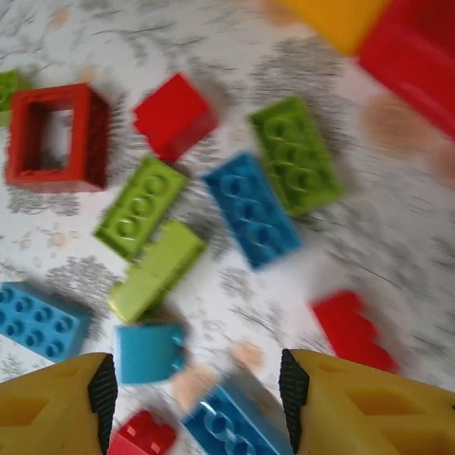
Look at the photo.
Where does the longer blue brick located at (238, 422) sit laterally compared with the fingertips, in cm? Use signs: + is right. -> +2.3
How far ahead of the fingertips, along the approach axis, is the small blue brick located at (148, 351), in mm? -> 90
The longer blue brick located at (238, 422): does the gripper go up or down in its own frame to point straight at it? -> down
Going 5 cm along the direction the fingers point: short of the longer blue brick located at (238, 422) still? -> Yes.
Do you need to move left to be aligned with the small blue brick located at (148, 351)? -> Yes.
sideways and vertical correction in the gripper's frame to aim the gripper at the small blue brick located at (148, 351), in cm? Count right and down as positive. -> (-2.6, +7.9)
